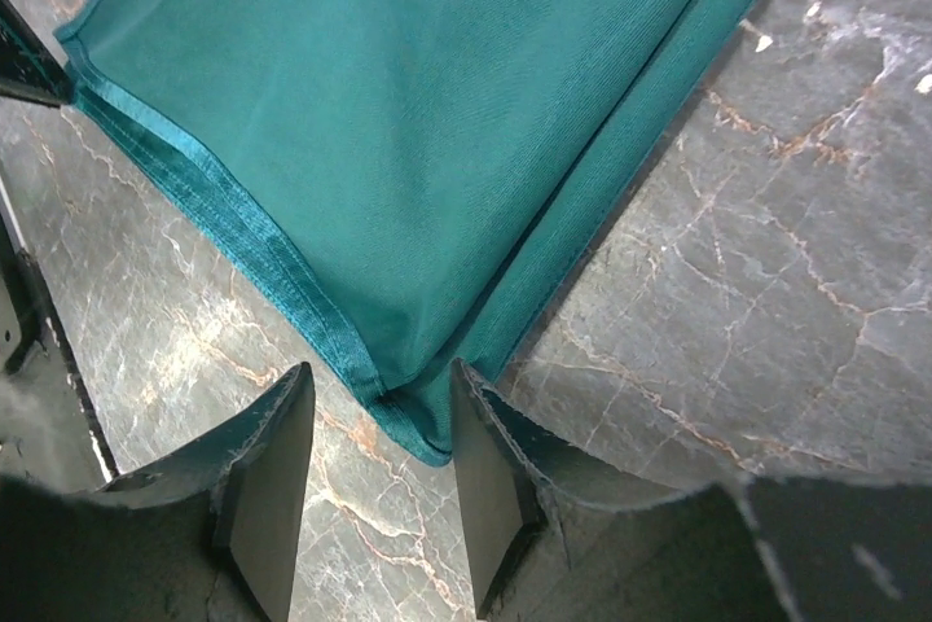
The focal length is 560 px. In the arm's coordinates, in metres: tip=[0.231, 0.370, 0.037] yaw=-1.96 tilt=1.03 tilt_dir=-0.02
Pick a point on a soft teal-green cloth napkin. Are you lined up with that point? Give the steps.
Soft teal-green cloth napkin: at (395, 143)
Going straight down, the gripper lands at: (422, 370)
Offset right in the picture: about -0.010 m
Offset up in the picture: about 0.072 m
Picture right, in the arm's axes = (cos(yaw), sin(yaw)) = (cos(-1.96), sin(-1.96)) = (-0.379, -0.925)
Picture up, in the arm's axes = (-sin(yaw), cos(yaw)) = (0.925, -0.379)
Move = offset right * picture right + offset up * picture up = -0.010 * (-0.379, -0.925) + 0.072 * (0.925, -0.379) = (0.070, -0.018) m
New position = tip + move = (0.231, 0.370) + (0.070, -0.018) = (0.301, 0.352) m
Length of the move = sqrt(0.070^2 + (-0.018)^2) = 0.072 m
Lined up (within 0.02 m)? 0.072 >= 0.02, so no
